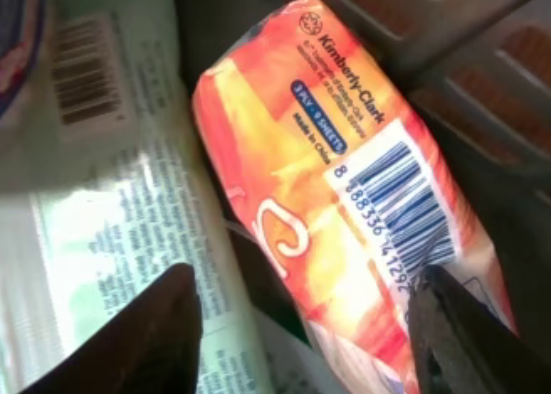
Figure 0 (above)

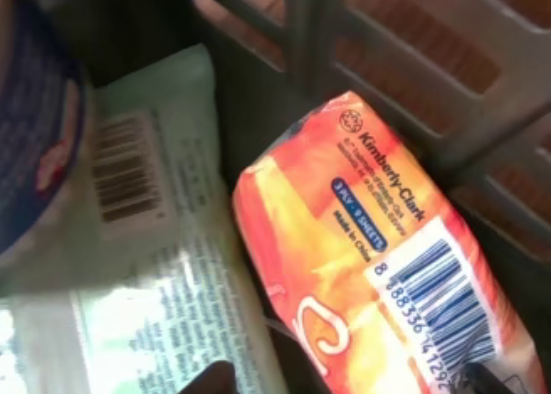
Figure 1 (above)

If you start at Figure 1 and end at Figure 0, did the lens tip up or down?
Down

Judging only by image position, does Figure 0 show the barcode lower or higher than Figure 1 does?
Higher

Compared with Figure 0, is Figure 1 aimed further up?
Yes

